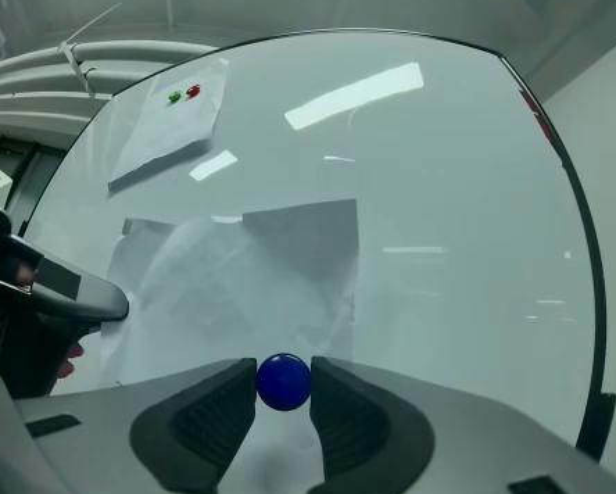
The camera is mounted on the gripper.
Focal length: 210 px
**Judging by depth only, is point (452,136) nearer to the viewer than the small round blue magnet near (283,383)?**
no

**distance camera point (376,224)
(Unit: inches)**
6 inches

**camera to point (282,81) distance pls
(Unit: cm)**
26 centimeters

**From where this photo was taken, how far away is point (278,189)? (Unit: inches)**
7 inches

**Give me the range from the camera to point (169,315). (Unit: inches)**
6 inches

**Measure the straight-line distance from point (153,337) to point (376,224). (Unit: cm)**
21 centimeters

